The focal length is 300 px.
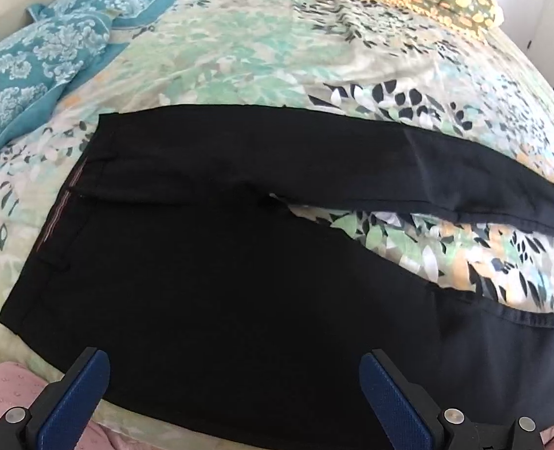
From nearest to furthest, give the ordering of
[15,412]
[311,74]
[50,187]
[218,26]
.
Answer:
[15,412], [50,187], [311,74], [218,26]

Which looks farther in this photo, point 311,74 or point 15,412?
point 311,74

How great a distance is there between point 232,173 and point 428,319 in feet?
0.861

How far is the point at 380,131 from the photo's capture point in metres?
0.415

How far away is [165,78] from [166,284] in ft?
1.291

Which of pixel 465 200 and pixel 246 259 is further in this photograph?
pixel 465 200

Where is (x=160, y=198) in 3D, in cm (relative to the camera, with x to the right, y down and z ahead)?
(-12.7, -3.1, 31.7)

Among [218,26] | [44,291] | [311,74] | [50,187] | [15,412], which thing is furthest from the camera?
[218,26]

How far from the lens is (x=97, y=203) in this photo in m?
0.317

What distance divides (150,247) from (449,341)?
326 millimetres

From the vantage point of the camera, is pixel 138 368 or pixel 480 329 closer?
pixel 138 368

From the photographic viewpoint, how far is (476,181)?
1.273 ft

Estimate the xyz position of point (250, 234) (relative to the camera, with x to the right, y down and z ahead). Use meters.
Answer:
(-0.026, 0.009, 0.306)

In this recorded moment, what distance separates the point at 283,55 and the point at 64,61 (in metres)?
0.460

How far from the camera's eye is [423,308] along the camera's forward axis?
0.909ft

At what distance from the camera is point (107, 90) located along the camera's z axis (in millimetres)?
461

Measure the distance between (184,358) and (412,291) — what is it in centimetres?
23.5

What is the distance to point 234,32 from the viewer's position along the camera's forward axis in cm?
57.5

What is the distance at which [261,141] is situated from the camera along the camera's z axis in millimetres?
380

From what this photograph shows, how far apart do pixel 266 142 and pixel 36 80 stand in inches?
19.90

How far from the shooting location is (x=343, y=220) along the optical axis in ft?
1.122

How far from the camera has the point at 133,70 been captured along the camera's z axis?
494 millimetres

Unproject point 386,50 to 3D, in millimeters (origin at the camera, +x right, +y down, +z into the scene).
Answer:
(261, -400, 578)
